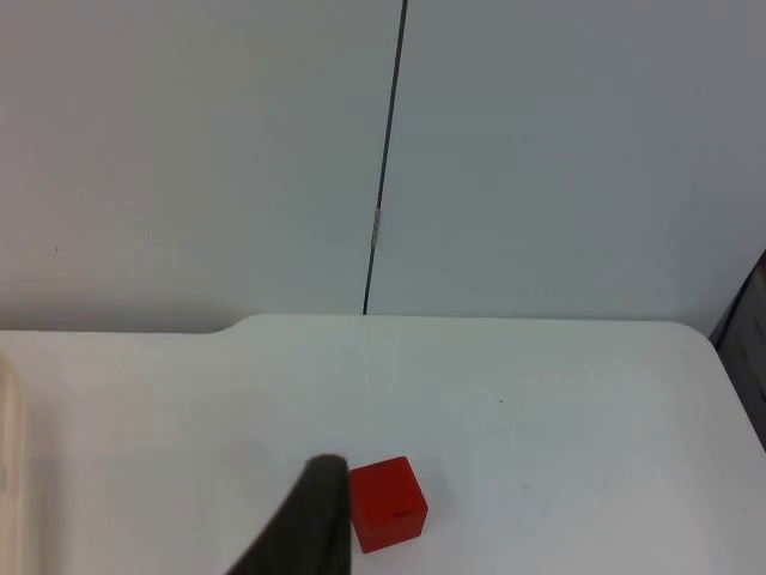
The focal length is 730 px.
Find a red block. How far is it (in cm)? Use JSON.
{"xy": [389, 508], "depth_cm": 55.8}
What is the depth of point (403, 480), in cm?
57.5
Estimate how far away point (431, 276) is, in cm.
73.4
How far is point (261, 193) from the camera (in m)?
0.639
